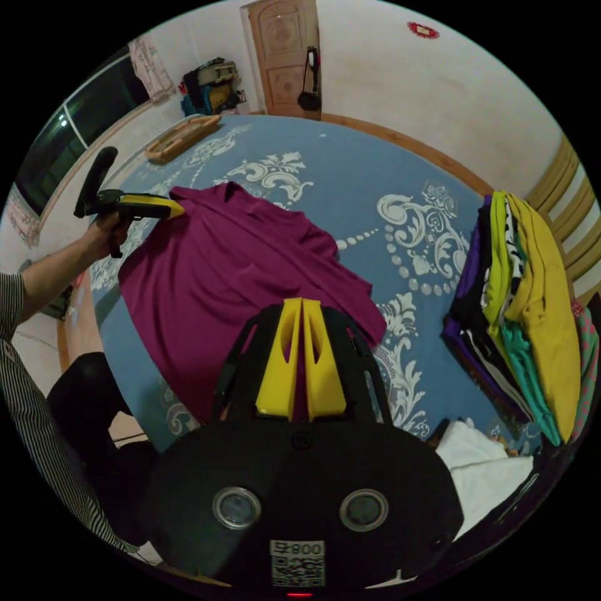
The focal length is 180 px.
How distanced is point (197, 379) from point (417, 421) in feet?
1.31

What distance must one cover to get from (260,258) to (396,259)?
0.880 feet

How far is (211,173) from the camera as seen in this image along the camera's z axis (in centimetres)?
46.6

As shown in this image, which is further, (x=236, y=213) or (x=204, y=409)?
(x=236, y=213)

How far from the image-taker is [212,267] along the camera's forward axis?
1.082 ft

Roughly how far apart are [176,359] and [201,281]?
0.16 metres

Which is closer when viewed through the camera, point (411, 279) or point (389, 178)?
point (411, 279)

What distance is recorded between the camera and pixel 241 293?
305mm

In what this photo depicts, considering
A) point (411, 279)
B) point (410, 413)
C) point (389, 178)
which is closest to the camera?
point (410, 413)

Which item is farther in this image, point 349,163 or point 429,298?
point 349,163

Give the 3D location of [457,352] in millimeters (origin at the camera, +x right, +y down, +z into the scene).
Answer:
(297, 87, 253)

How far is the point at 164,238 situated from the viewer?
0.36 meters

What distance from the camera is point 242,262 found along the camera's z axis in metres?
0.32

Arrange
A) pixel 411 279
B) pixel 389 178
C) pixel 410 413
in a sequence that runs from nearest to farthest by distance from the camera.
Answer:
pixel 410 413, pixel 411 279, pixel 389 178

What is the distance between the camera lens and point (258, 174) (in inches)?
16.98

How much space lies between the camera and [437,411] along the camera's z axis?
0.23m

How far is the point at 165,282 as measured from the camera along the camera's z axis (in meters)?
0.33

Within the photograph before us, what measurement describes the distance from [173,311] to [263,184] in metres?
0.40

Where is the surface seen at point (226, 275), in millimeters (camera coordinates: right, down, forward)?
(-148, -62, 321)

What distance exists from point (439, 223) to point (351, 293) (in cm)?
33.6

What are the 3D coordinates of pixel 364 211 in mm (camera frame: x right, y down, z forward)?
(143, -221, 359)

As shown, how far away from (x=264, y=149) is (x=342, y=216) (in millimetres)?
447

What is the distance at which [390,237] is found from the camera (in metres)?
0.33
